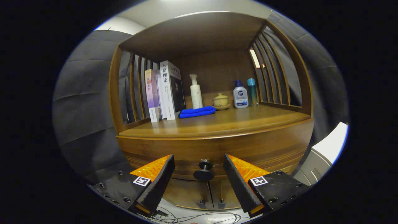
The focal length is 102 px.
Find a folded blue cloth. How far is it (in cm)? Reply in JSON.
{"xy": [197, 112], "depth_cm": 38.5}
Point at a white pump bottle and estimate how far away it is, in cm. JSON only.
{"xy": [196, 93], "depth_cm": 43.0}
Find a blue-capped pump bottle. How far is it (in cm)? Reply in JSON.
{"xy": [240, 95], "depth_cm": 41.2}
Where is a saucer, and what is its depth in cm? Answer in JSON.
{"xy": [222, 108], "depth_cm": 43.7}
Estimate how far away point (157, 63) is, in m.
0.502
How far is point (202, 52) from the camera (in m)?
0.471
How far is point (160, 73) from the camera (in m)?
0.354
